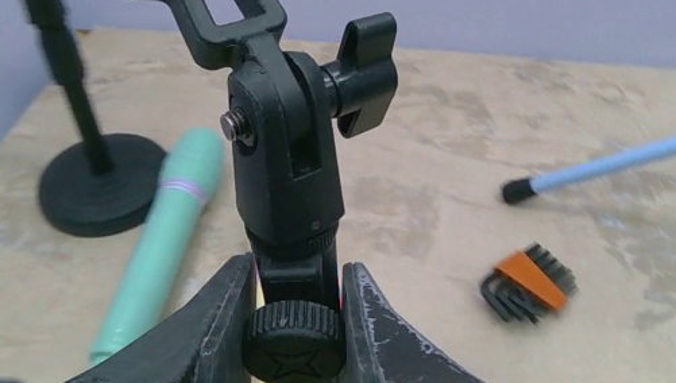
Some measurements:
[request] I'd like the distance from the camera to the point at (481,190).
(A) 48.9 cm
(B) 26.4 cm
(C) 90.4 cm
[reply] A
[request] distance camera the point at (166,313)
(A) 21.7 cm
(B) 39.7 cm
[reply] B
[request] How much extra distance from the camera does the point at (101,162) have compared with the point at (19,367)?
(A) 18.5 cm
(B) 8.8 cm
(C) 80.6 cm
(D) 38.6 cm
[reply] B
[request] Out of the point at (170,157) and the point at (149,89), which is closer in?
(A) the point at (170,157)
(B) the point at (149,89)
[reply] A
